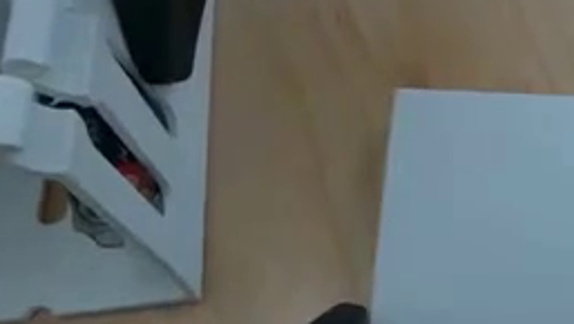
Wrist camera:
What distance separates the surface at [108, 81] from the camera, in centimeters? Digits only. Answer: 9.3
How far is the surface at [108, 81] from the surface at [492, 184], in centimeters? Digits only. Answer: 5.1
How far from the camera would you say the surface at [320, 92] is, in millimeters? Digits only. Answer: 112
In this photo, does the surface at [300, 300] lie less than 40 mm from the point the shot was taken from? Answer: No
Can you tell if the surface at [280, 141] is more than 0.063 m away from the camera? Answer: Yes
